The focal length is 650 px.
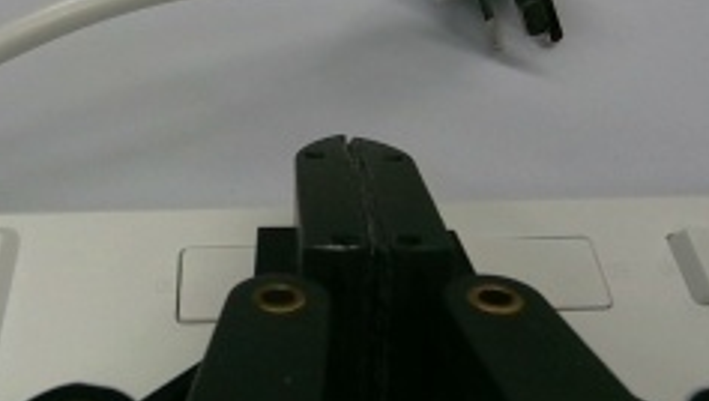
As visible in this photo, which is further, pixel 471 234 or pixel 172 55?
pixel 172 55

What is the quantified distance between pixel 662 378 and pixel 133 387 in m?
0.082

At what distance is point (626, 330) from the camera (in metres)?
0.114

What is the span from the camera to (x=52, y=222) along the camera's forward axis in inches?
4.41

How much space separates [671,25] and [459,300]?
0.161 m

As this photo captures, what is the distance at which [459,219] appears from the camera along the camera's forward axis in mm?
111

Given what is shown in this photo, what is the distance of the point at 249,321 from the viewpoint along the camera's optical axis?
2.63 inches

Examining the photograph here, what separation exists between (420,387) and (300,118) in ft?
0.314

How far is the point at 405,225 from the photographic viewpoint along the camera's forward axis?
0.081 metres

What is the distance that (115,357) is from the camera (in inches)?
3.98

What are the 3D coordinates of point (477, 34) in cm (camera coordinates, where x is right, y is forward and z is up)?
(3.4, 18.6, 4.7)

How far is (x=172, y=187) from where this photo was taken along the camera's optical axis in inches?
5.83

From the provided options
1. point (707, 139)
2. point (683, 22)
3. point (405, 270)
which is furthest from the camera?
point (683, 22)

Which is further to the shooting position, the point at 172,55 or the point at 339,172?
the point at 172,55

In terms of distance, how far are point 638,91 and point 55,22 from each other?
14.7 cm

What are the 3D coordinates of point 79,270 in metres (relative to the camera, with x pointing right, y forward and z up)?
(-0.047, 0.108, -0.012)

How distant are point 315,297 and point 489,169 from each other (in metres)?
0.099

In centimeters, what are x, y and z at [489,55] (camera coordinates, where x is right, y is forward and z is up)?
(3.7, 18.2, 4.0)

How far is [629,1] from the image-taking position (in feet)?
0.659

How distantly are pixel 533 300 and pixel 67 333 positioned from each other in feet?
0.236

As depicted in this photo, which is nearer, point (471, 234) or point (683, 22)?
point (471, 234)

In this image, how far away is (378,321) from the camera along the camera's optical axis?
0.257 feet

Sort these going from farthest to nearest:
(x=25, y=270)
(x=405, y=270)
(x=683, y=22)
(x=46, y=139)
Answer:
(x=683, y=22) → (x=46, y=139) → (x=25, y=270) → (x=405, y=270)
